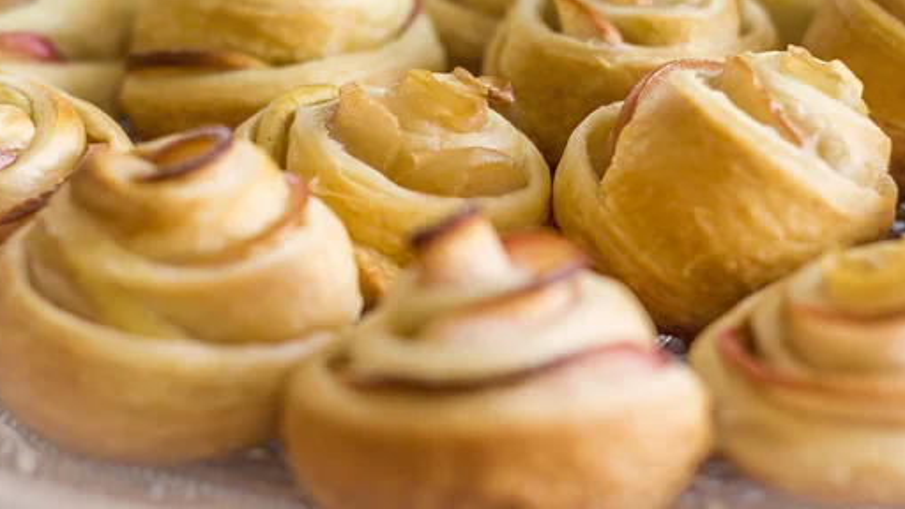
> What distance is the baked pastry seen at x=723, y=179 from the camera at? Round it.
Its depth is about 36 centimeters.
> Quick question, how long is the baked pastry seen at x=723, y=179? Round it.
I make the baked pastry seen at x=723, y=179 about 6 centimeters.
